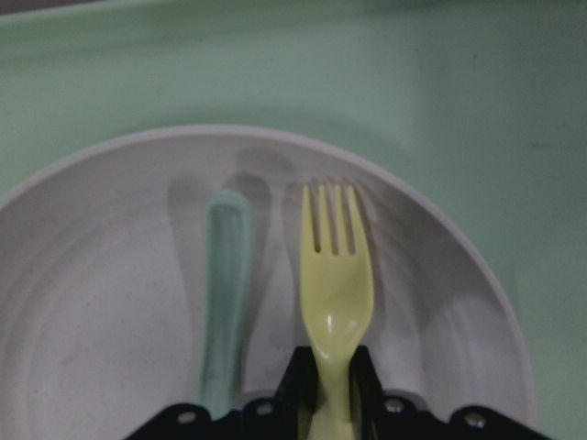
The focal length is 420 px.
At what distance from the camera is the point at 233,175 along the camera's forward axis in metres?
0.14

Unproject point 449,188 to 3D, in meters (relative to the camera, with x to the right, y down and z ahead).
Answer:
(0.053, -0.010, 0.150)

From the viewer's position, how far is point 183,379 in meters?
0.15

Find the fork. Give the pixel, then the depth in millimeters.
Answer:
(336,284), 144 millimeters

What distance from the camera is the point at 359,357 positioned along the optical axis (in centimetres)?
14.6

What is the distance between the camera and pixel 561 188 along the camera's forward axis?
152mm

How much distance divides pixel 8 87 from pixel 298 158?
9.9 cm

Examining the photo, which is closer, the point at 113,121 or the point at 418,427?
the point at 418,427

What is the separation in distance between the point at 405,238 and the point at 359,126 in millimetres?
42

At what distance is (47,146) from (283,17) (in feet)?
0.30

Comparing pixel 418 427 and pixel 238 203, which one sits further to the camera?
pixel 238 203

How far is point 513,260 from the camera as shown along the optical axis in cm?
15.3

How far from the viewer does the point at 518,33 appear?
0.15 metres

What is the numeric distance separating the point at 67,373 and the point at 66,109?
0.09 meters

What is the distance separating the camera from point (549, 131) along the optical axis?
150 millimetres

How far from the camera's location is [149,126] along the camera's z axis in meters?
0.14

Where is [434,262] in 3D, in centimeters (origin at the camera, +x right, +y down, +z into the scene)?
(4.7, 1.6, 14.9)

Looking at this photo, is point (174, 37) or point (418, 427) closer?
point (418, 427)

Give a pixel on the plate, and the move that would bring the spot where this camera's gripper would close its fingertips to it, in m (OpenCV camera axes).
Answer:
(111, 302), offset (-0.075, -0.031, -0.015)
